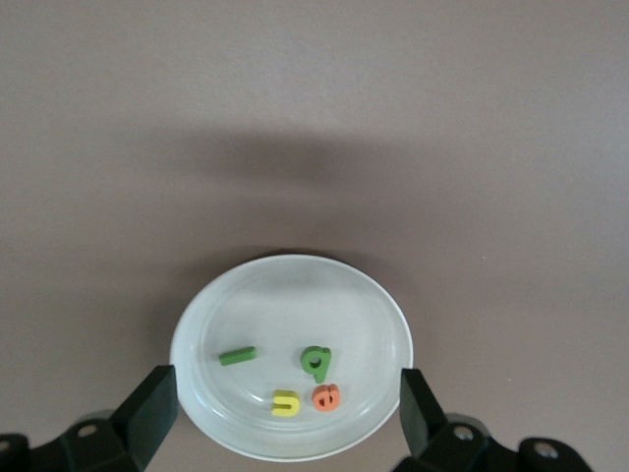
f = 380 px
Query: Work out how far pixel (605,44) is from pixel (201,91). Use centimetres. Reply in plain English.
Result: That's roughly 29.4 cm.
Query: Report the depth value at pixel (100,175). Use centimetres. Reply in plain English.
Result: Maybe 28.2 cm.
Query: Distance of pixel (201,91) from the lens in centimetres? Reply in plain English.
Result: The depth is 26.9 cm.
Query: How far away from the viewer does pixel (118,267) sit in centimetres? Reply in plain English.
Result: Somewhere near 30.4 cm.
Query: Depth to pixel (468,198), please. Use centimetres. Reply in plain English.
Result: Somewhere near 30.3 cm.
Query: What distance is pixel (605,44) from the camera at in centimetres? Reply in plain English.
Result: It's about 27.5 cm away.
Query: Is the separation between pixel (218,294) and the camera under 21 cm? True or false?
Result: false
